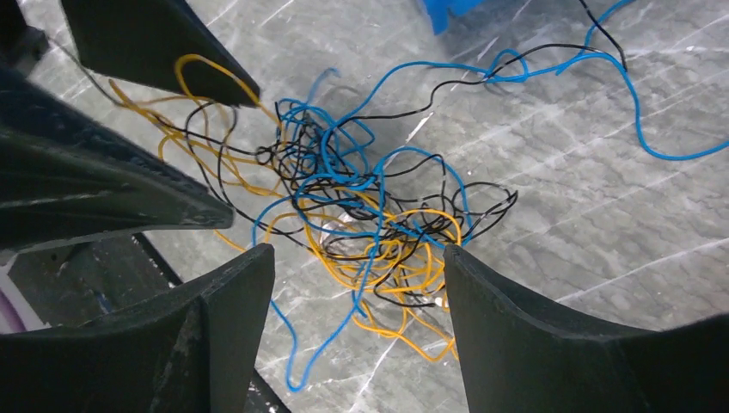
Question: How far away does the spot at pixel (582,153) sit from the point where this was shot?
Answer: about 8.3 inches

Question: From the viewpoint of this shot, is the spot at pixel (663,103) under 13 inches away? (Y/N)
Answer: Y

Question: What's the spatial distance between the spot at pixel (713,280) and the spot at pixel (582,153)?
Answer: about 3.6 inches

